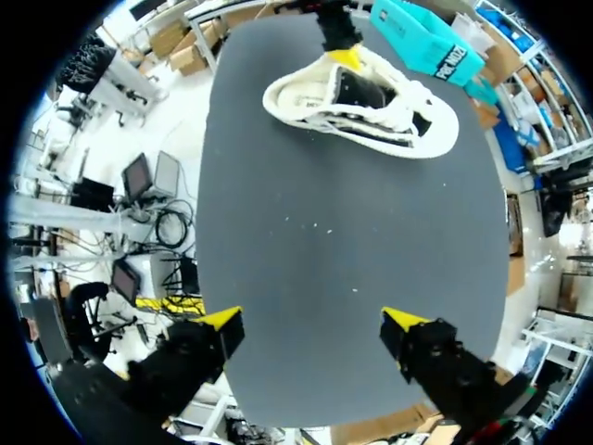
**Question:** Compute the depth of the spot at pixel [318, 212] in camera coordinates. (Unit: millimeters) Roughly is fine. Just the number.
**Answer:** 288

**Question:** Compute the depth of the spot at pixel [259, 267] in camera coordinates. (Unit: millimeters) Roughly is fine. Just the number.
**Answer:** 282

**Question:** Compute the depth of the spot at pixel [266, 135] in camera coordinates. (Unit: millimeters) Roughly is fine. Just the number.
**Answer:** 292

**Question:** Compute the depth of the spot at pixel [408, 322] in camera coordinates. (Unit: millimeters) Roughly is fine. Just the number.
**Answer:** 81

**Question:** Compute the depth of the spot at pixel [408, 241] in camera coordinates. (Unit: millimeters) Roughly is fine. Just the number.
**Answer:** 289

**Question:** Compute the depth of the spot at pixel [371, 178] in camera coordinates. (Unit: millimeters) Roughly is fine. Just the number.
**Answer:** 292

